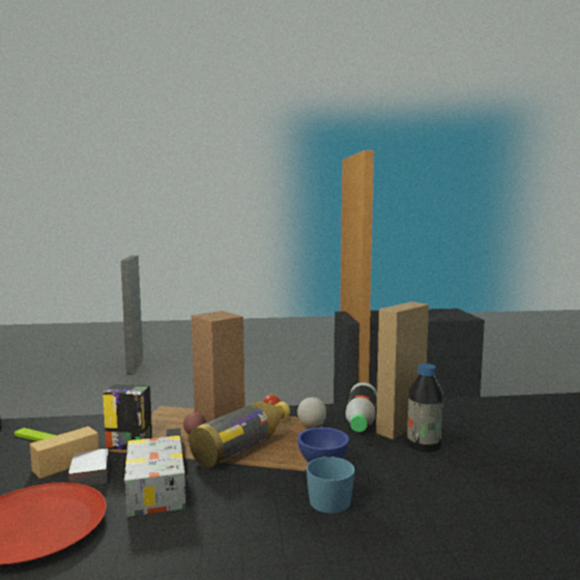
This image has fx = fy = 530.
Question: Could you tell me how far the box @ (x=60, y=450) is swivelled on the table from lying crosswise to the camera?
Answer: 44 deg

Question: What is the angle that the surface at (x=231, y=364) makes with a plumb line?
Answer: 0 deg

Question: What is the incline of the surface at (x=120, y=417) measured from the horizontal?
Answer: 90 deg

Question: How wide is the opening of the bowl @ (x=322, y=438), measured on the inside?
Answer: 7.6 centimetres

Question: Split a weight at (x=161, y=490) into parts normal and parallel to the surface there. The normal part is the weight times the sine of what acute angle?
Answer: 0 deg

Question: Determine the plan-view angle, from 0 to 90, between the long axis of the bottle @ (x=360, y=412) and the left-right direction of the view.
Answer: 78 deg

